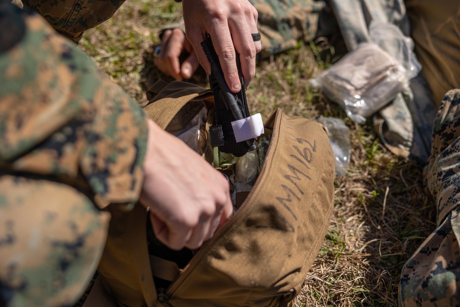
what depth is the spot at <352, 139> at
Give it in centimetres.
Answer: Around 94.1 centimetres
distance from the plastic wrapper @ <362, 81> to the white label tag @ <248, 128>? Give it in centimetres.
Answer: Around 38.8 centimetres
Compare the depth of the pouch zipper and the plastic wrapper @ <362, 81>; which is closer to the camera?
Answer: The pouch zipper
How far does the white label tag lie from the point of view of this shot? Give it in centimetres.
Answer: Around 65.9 centimetres
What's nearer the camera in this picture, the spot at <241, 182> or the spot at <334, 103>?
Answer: The spot at <241, 182>
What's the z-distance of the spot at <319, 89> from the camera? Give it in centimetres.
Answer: Around 100.5 centimetres
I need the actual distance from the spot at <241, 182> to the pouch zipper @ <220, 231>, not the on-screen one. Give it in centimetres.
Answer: Around 12.3 centimetres
